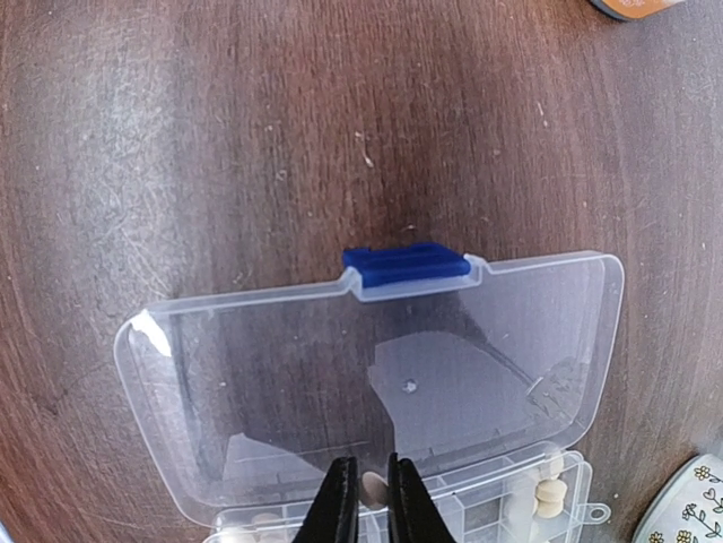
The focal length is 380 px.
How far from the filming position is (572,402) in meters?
0.120

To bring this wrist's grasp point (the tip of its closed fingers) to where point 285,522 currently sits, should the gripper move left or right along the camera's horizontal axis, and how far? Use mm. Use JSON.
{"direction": "left", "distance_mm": 25}

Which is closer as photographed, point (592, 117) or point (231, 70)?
point (231, 70)

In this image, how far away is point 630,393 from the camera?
13.0cm

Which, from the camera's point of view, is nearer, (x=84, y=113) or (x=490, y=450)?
(x=84, y=113)

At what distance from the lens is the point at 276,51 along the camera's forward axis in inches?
3.20

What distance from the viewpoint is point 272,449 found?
0.096 m

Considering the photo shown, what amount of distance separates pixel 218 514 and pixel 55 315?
7.3cm

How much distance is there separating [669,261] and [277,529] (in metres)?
0.171

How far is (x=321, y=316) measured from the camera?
0.093m

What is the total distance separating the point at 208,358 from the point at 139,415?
28 mm

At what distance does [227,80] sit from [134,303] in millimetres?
58

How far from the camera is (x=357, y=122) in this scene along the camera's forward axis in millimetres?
89

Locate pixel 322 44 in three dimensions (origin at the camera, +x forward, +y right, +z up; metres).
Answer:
(0.084, -0.011, 0.055)

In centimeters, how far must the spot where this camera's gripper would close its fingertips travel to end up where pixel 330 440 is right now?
1.5

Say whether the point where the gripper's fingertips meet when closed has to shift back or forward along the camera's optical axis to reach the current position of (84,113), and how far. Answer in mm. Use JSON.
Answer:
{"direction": "back", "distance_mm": 20}

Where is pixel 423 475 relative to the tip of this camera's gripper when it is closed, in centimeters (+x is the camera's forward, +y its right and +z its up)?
(1.6, 1.6, -1.0)

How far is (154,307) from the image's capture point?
8.4 centimetres

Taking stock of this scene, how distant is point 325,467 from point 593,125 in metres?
0.136

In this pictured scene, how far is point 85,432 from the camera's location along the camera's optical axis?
8.3cm

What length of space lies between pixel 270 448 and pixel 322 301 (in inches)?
1.75

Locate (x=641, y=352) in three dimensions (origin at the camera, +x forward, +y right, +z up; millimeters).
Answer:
(127, 112, -34)

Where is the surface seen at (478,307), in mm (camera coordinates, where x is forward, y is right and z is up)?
(103, 31, -11)

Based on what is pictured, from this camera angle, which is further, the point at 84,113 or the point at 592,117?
the point at 592,117

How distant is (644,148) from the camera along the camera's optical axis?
11.2 cm
